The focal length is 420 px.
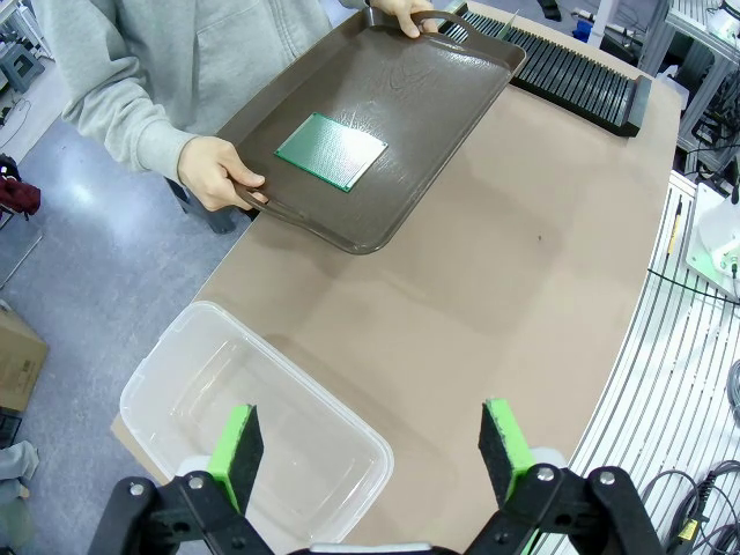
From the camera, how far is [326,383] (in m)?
0.553

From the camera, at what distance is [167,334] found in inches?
19.34

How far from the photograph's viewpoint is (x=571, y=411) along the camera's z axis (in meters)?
0.506

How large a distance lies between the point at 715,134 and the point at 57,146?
374.7 centimetres

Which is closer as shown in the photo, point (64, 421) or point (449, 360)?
point (449, 360)

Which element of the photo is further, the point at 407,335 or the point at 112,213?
the point at 112,213

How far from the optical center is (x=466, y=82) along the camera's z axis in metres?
0.510

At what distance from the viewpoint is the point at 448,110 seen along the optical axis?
0.495m

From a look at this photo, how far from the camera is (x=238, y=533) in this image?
0.080m

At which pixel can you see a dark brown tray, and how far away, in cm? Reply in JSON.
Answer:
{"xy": [400, 126], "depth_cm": 49.5}

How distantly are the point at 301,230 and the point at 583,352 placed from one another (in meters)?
0.460

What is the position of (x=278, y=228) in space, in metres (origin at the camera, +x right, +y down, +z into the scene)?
(-0.146, -0.087, 0.651)

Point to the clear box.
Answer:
(303,451)

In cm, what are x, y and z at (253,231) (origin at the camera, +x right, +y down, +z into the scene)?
(-18.7, -8.2, 65.2)

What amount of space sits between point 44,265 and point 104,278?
1.671 feet

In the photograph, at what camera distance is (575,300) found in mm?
563

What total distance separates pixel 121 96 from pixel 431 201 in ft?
1.598

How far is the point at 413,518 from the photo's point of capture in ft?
1.560

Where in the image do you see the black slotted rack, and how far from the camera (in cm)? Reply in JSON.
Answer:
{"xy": [572, 82], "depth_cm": 69.4}

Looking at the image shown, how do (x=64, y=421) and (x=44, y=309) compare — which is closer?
(x=64, y=421)
